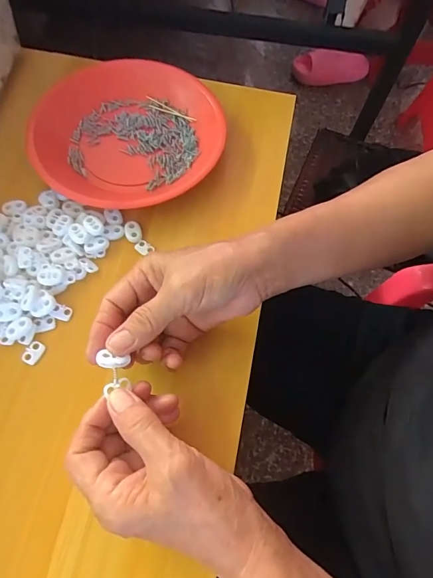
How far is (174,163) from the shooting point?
401mm

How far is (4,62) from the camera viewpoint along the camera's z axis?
1.372ft

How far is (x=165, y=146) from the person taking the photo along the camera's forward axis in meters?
0.410

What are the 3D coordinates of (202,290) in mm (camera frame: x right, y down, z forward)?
(-9, 1, 263)

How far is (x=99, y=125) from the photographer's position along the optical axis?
0.418 metres

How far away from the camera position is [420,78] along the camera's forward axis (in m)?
1.190

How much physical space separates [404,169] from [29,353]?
35.1 centimetres

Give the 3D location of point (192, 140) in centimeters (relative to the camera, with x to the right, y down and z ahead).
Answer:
(-2.6, -15.8, 40.8)

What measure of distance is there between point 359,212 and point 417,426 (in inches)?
6.60

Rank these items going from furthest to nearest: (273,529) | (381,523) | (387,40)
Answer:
(387,40)
(381,523)
(273,529)

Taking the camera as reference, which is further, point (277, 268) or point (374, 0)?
point (374, 0)

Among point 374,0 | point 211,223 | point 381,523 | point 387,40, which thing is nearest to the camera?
point 381,523

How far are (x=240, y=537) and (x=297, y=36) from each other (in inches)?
26.57

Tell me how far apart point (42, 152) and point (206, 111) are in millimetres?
174

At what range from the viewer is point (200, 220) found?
396 mm

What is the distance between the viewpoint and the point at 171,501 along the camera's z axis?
0.214 metres

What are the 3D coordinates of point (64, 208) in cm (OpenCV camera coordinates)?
(-14.8, -7.8, 37.1)

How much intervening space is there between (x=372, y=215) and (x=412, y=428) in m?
0.167

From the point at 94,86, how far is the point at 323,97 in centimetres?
97.4

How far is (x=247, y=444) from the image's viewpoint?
80.6 cm

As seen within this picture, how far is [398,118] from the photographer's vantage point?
1157mm

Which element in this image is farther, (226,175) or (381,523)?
(226,175)

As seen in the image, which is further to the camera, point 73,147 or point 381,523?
point 73,147
